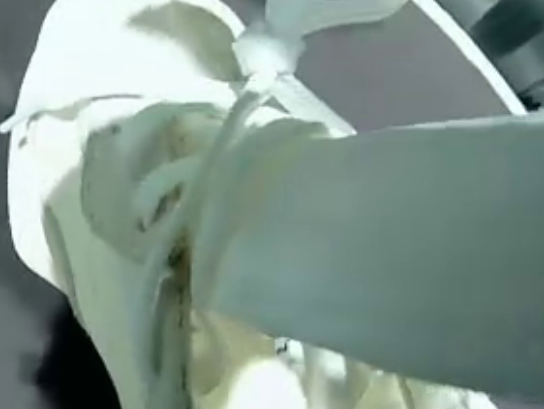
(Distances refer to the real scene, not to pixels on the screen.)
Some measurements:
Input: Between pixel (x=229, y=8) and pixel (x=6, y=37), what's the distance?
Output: Somewhere around 14.4 cm.
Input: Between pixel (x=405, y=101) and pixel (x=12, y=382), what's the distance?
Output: Somewhere around 30.3 cm.
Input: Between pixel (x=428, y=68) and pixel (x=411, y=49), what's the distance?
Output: Somewhere around 2.0 cm.
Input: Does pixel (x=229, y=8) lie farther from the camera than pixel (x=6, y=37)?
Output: Yes
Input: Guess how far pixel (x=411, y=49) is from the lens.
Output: It's about 30.4 cm away.
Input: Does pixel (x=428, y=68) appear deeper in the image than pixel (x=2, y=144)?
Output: Yes
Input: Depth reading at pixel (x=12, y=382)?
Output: About 15.8 cm.
